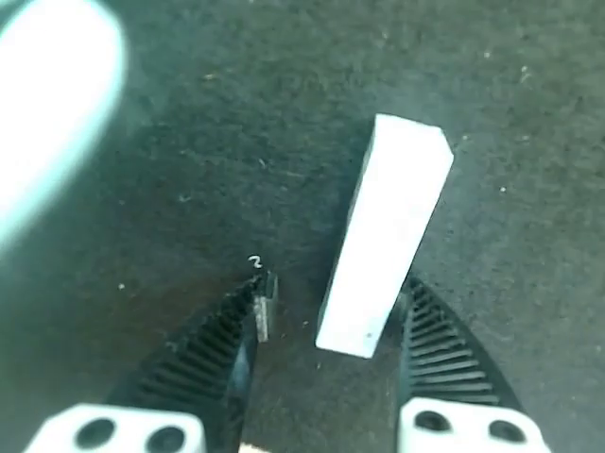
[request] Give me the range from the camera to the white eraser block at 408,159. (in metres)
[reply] 0.102 m
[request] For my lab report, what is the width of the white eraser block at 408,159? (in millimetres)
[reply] 19 mm
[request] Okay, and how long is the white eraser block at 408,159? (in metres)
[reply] 0.073 m
